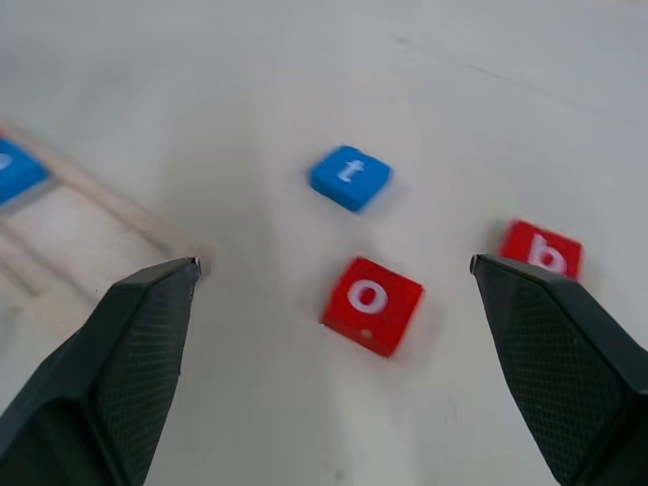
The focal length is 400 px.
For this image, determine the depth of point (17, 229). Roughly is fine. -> approx. 18 centimeters
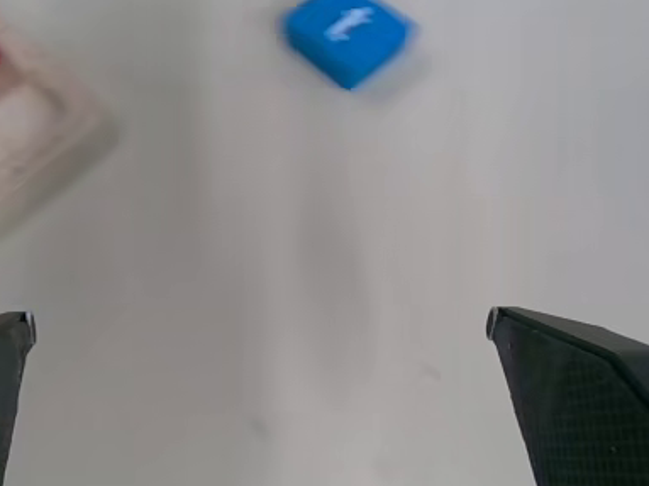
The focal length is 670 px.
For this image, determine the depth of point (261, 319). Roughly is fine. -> approx. 17 centimeters
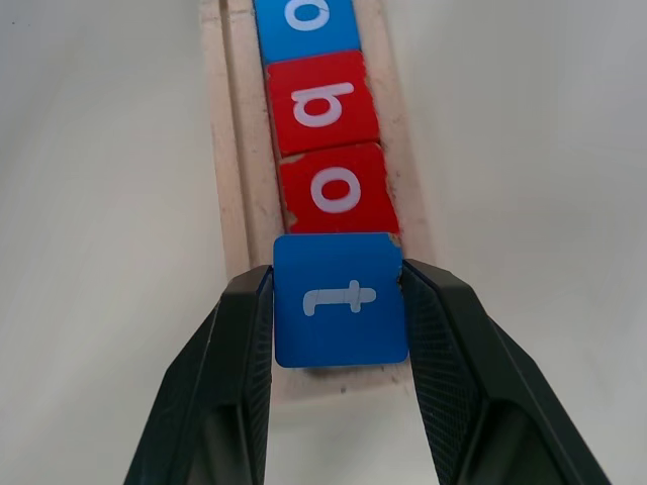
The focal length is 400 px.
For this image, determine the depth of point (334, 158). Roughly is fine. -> approx. 11 centimeters
